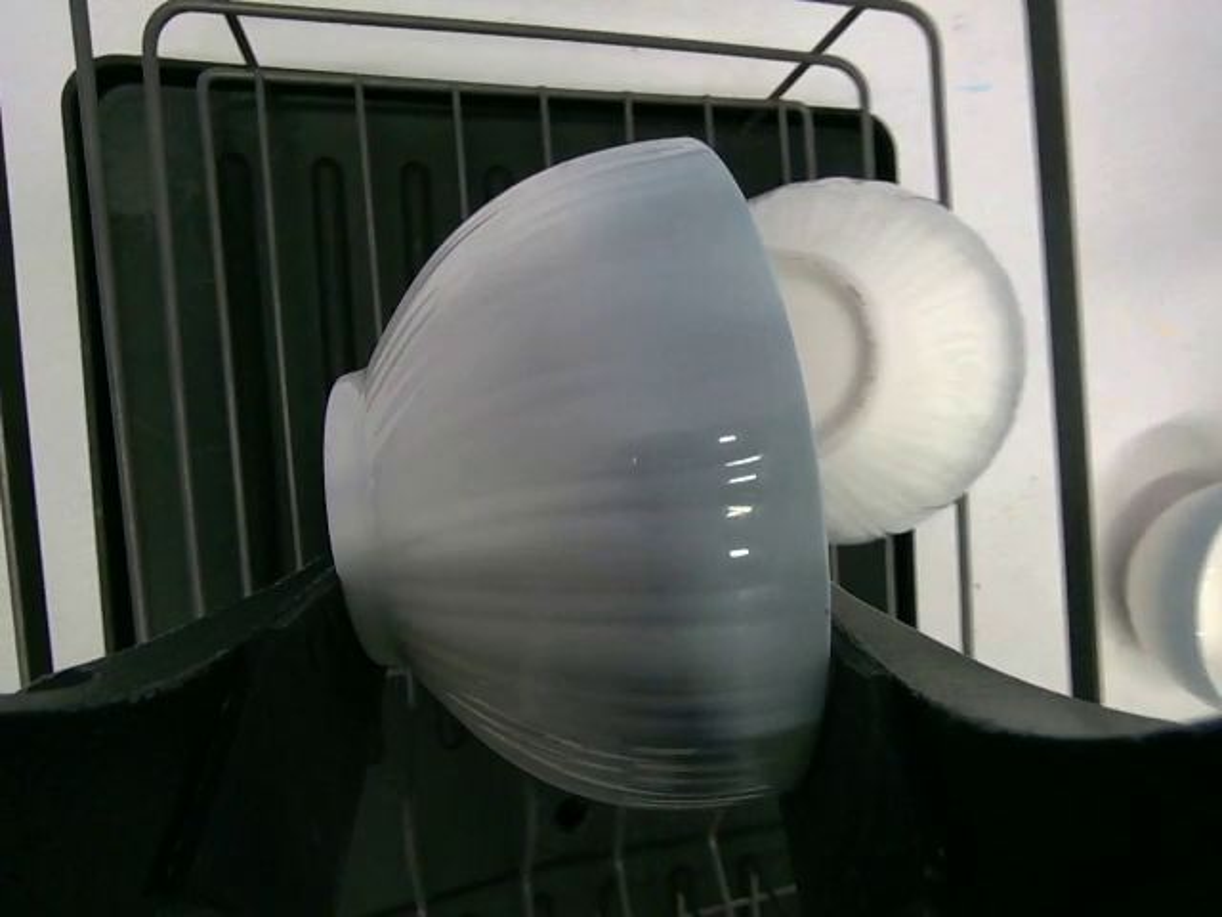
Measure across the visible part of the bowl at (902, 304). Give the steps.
Physical span ≈ 9.3 cm
Edges: (867, 182), (943, 505)
Span in pixels = sqrt((943 - 867)^2 + (505 - 182)^2) = 332 px
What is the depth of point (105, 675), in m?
0.078
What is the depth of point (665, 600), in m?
0.089
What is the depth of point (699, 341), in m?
0.092
